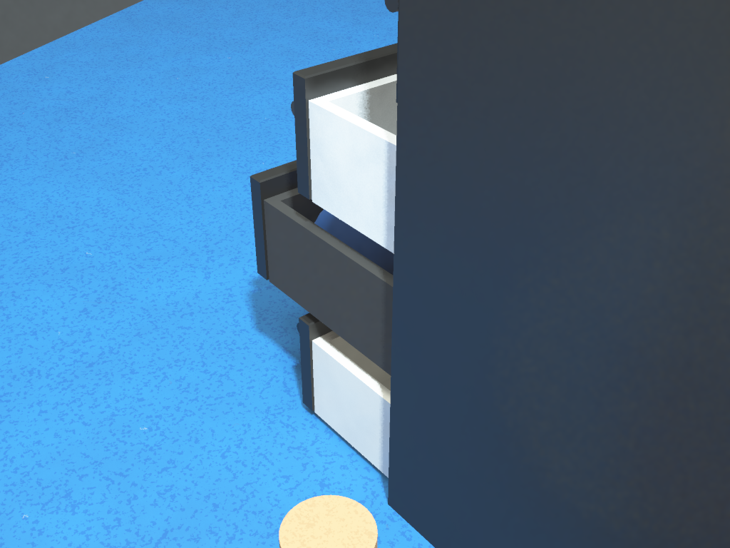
Point x=492, y=131 appears at a camera distance of 38.1 centimeters.
Ranking point x=698, y=78 and point x=103, y=91 by depth, the farther comes out as point x=103, y=91.
The distance of point x=605, y=504 from point x=427, y=386 is about 12.1 centimeters.
How much farther point x=50, y=346 is than point x=605, y=504 from the camera: 30.8 centimeters.
A string stretched from point x=698, y=78 to point x=50, y=346 would measure 57.2 centimeters.
Seen from the camera, point x=427, y=386 lies at a depth of 49.2 centimeters.
Along the camera's viewing axis, point x=352, y=546 is 26.5 centimeters out.
